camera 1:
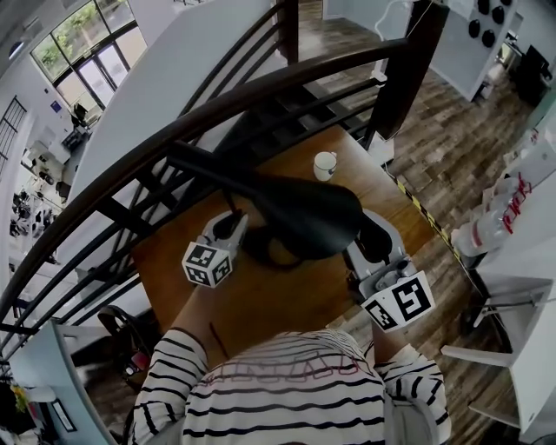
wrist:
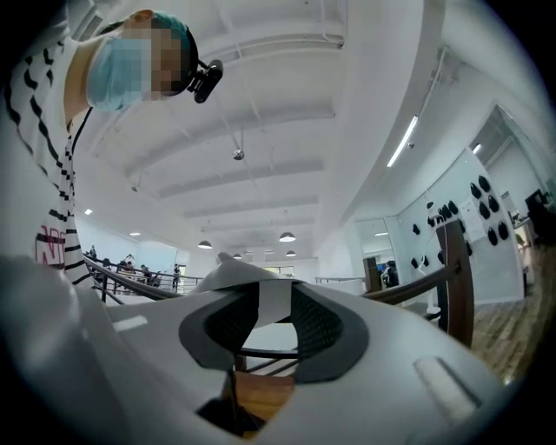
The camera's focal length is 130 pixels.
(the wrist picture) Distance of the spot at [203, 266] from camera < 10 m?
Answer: Yes.
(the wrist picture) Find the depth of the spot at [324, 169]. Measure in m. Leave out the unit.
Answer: 3.3
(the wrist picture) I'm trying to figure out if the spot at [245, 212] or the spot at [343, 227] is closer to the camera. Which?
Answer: spot at [343, 227]
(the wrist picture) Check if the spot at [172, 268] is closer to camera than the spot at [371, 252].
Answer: No.
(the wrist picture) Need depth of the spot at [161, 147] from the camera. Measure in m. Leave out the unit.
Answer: 2.3
